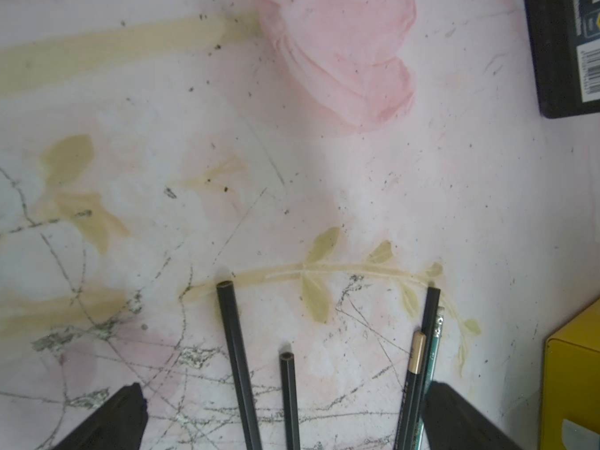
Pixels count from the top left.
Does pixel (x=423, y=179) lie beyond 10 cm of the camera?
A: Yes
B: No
A
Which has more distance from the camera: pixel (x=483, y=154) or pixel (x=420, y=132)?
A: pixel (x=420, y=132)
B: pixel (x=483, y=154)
B
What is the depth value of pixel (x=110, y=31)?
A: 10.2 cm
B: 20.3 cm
A
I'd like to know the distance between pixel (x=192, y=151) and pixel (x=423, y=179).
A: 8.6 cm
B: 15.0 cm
B
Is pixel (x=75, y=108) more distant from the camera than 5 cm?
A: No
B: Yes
B
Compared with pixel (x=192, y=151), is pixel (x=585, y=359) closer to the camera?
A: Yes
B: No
B
